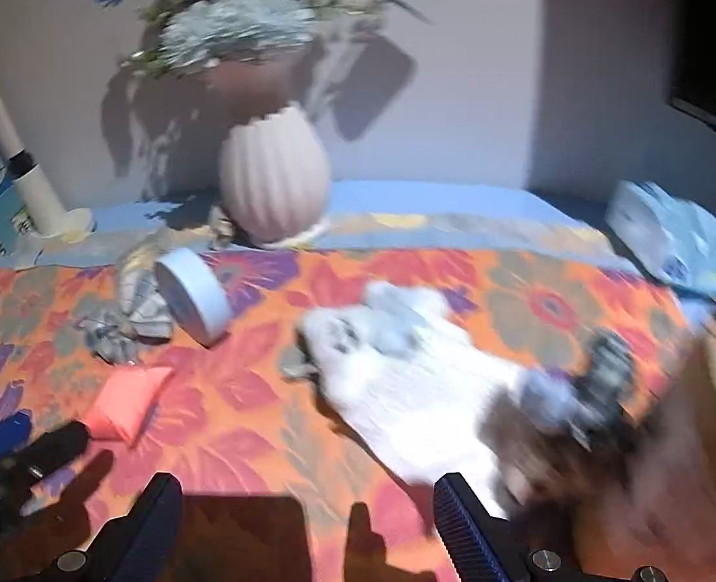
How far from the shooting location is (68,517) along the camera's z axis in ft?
0.539

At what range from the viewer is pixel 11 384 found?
246 millimetres

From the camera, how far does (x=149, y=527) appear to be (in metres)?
0.073

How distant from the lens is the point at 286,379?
0.777 ft

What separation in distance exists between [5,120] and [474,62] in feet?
1.790

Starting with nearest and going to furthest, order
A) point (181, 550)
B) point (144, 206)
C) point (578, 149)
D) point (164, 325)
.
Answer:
point (181, 550) → point (164, 325) → point (578, 149) → point (144, 206)

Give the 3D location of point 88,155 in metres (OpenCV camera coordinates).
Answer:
(-0.354, -0.209, 0.440)

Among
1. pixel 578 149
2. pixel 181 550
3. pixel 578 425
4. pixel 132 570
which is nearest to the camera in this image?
pixel 132 570

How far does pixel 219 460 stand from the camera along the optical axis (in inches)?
7.74

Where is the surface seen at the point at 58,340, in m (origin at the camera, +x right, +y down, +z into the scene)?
(-0.262, 0.031, 0.281)

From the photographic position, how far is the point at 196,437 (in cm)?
20.8

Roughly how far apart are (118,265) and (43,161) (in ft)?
1.142

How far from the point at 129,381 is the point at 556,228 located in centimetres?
38.4

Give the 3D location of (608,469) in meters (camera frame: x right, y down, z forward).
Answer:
(0.106, 0.065, 0.129)

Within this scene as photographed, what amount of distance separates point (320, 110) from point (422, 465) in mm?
359

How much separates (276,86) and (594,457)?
0.301 meters

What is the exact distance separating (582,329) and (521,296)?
51mm

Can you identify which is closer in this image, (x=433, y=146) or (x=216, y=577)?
(x=216, y=577)

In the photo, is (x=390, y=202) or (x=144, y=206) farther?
(x=144, y=206)

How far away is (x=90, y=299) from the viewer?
0.317 metres

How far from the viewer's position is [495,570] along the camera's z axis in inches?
2.56

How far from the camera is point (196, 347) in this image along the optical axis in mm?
262
